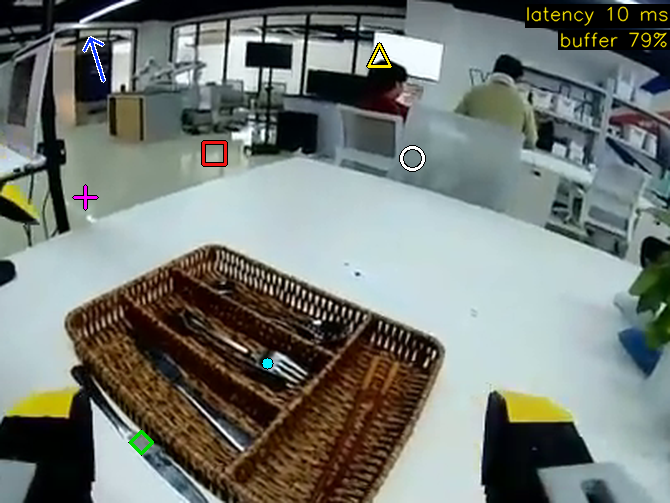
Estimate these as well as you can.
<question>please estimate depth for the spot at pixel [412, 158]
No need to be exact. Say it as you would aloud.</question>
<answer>One hundred twenty centimetres.</answer>
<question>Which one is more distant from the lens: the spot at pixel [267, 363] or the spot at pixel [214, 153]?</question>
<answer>The spot at pixel [214, 153].</answer>
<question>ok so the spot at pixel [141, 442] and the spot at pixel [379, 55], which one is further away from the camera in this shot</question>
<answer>The spot at pixel [379, 55].</answer>
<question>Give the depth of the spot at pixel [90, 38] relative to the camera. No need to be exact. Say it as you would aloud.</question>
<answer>Four hundred eighteen centimetres.</answer>
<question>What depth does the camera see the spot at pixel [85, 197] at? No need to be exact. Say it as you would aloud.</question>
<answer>Two hundred sixty-four centimetres.</answer>
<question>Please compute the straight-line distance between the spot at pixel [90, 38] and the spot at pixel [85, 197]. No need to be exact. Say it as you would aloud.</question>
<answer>Four hundred twelve centimetres.</answer>
